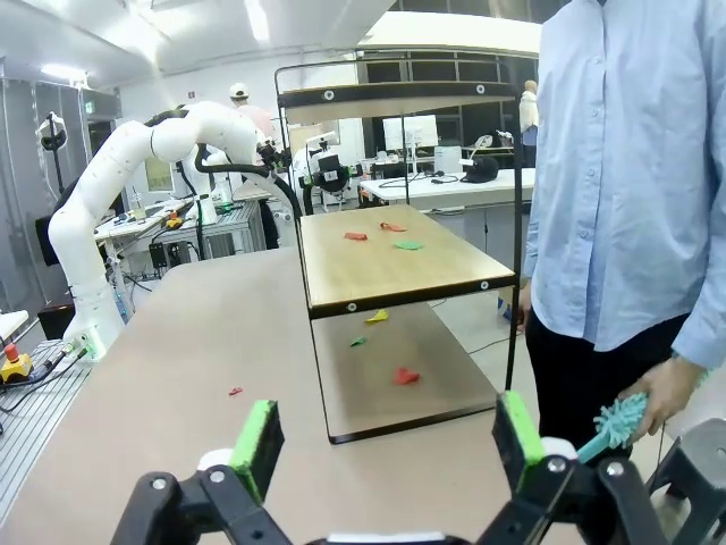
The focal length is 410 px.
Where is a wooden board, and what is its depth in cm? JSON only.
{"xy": [369, 273], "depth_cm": 42.2}
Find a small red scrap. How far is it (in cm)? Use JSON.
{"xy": [404, 375], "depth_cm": 51.9}
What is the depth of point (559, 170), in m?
0.572
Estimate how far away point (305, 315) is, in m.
0.723
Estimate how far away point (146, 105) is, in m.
4.784
